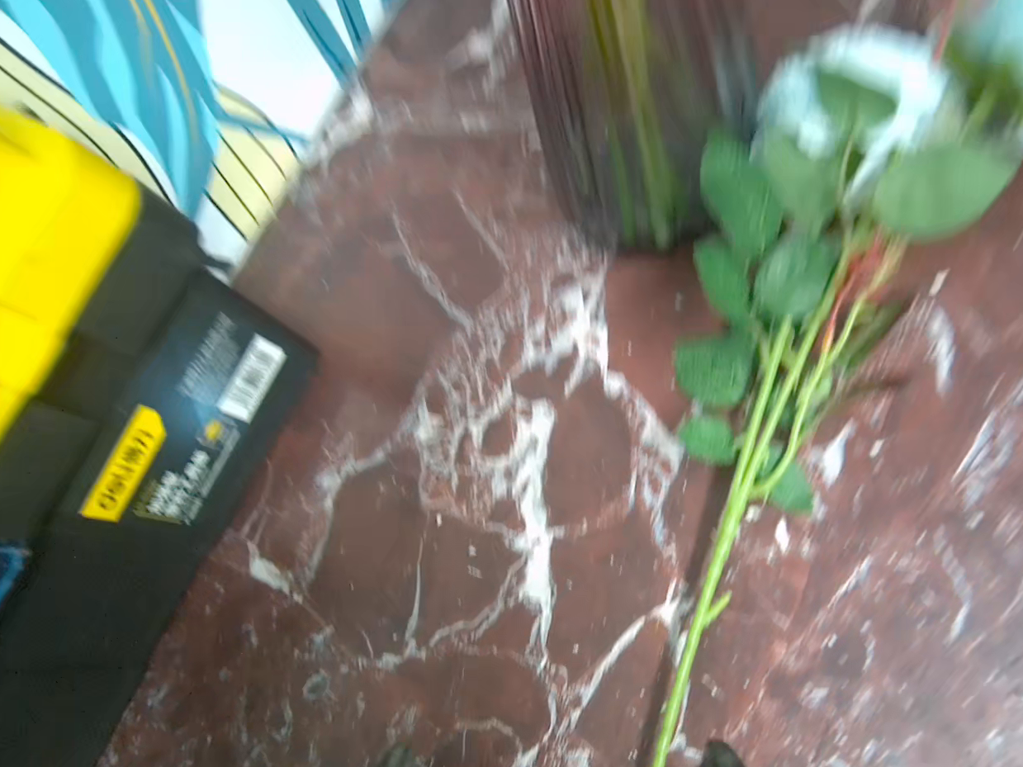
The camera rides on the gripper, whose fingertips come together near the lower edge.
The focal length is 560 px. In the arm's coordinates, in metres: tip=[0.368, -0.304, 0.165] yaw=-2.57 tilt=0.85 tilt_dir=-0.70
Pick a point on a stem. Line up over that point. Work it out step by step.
Stem: at (708, 589)
Where the gripper would land: (670, 698)
Gap right in the picture ≈ 0.020 m
Gap up in the picture ≈ 0.040 m
Picture right, in the arm's axes = (cos(yaw), sin(yaw)) = (cos(-2.57), sin(-2.57)) = (-0.841, -0.541)
Picture up, in the arm's axes = (-sin(yaw), cos(yaw)) = (0.541, -0.841)
Move = gap right × picture right + gap up × picture up = 0.020 × (-0.841, -0.541) + 0.040 × (0.541, -0.841) = (0.005, -0.044) m
Target = tip + move = (0.368, -0.304) + (0.005, -0.044) = (0.373, -0.348) m
Length of the move = √(0.005² + (-0.044)²) = 0.044 m
Lined up to begin with (within 0.02 m)? 0.044 ≥ 0.02, so no
